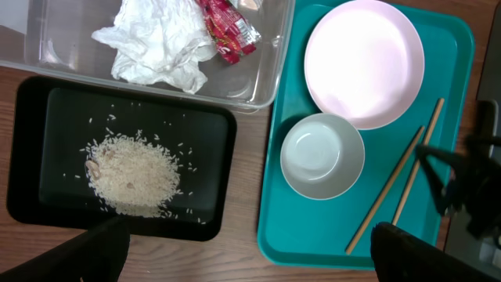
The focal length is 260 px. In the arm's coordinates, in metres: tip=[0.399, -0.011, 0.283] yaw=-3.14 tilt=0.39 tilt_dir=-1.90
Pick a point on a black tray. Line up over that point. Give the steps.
Black tray: pixel (51, 198)
Spot straight below the gripper: (224, 148)
Offset right in the picture: about -0.247 m
Offset up in the picture: about -0.073 m
Picture right, in the arm's axes = (cos(yaw), sin(yaw)) = (cos(-3.14), sin(-3.14)) = (-1.000, -0.002)
Picture up, in the arm's axes = (-sin(yaw), cos(yaw)) = (0.002, -1.000)
Move = offset right * picture right + offset up * picture up = -0.247 * (-1.000, -0.002) + (-0.073) * (0.002, -1.000) = (0.247, 0.073) m
New position = tip + move = (0.399, -0.011) + (0.247, 0.073) = (0.646, 0.062) m
Distance to move = sqrt(0.247^2 + 0.073^2) = 0.258 m
Lined up before the move (within 0.02 m)? 0.258 >= 0.02, so no
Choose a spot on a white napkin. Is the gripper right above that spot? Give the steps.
White napkin: pixel (159, 36)
Spot straight below the gripper: (224, 148)
Offset right in the picture: about -0.087 m
Offset up in the picture: about 0.149 m
Picture right, in the arm's axes = (cos(yaw), sin(yaw)) = (cos(-3.14), sin(-3.14)) = (-1.000, -0.002)
Picture up, in the arm's axes = (-sin(yaw), cos(yaw)) = (0.002, -1.000)
Move = offset right * picture right + offset up * picture up = -0.087 * (-1.000, -0.002) + 0.149 * (0.002, -1.000) = (0.087, -0.149) m
New position = tip + move = (0.399, -0.011) + (0.087, -0.149) = (0.486, -0.160) m
Distance to move = sqrt(0.087^2 + (-0.149)^2) = 0.173 m
Lined up (within 0.02 m)? 0.173 >= 0.02, so no
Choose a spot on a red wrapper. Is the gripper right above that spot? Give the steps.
Red wrapper: pixel (236, 35)
Spot straight below the gripper: (224, 148)
Offset right in the picture: about 0.013 m
Offset up in the picture: about 0.155 m
Picture right, in the arm's axes = (cos(yaw), sin(yaw)) = (cos(-3.14), sin(-3.14)) = (-1.000, -0.002)
Picture up, in the arm's axes = (-sin(yaw), cos(yaw)) = (0.002, -1.000)
Move = offset right * picture right + offset up * picture up = 0.013 * (-1.000, -0.002) + 0.155 * (0.002, -1.000) = (-0.013, -0.155) m
New position = tip + move = (0.399, -0.011) + (-0.013, -0.155) = (0.386, -0.166) m
Distance to move = sqrt((-0.013)^2 + (-0.155)^2) = 0.156 m
Lined up (within 0.02 m)? 0.156 >= 0.02, so no
